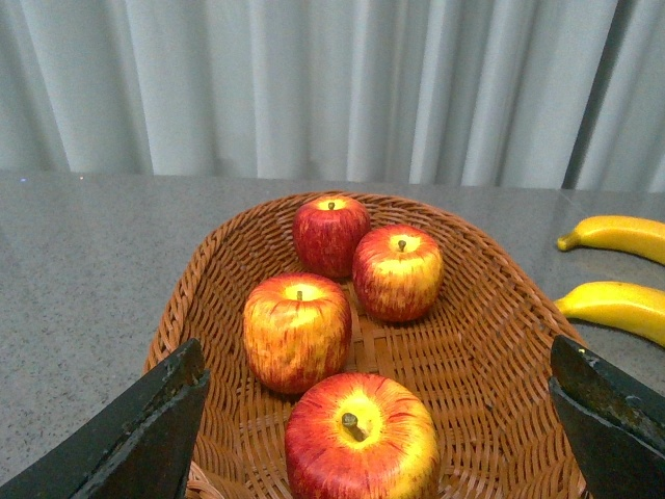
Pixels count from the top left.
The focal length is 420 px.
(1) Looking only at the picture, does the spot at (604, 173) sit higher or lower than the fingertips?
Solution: The spot at (604, 173) is higher in the picture.
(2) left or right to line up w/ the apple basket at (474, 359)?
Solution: The answer is right.
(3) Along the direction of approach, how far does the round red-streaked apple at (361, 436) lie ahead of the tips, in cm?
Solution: 3.4 cm more.
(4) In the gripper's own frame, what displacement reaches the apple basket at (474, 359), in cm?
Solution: Move 9.3 cm right, 14.2 cm down and 14.1 cm forward.
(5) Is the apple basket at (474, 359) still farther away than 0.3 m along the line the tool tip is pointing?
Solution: No.
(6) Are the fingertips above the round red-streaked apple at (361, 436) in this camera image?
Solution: Yes.
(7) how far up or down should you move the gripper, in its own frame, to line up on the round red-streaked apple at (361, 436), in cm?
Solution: It's 8.1 cm down in the gripper's frame.
